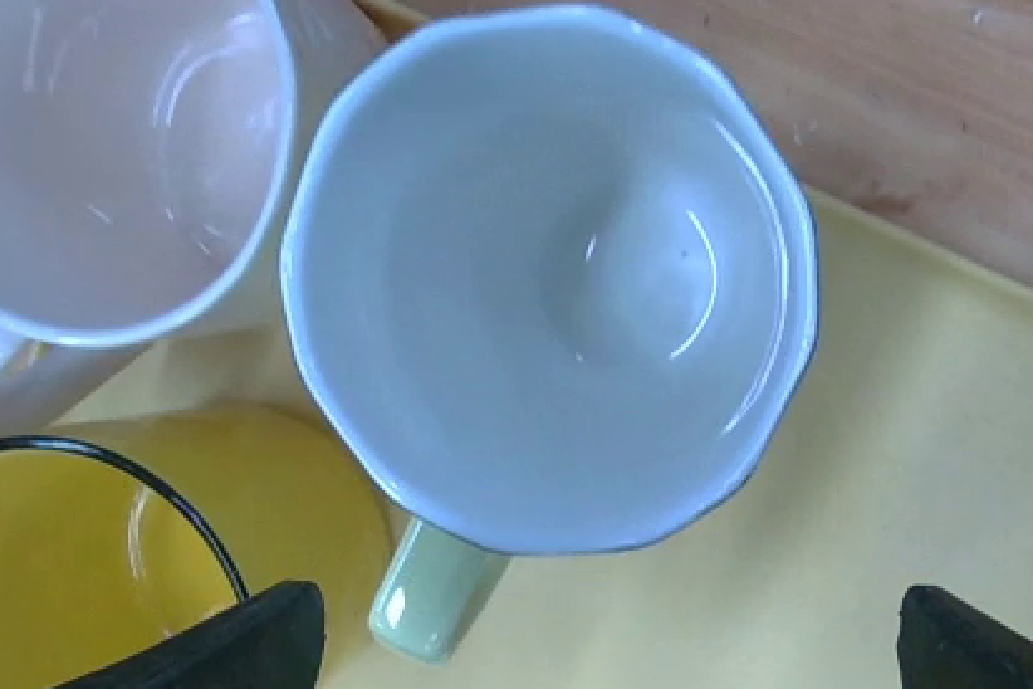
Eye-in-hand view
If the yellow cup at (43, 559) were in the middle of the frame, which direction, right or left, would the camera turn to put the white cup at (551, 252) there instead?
Right.
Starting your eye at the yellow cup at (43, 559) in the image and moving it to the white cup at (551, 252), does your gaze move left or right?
Right.
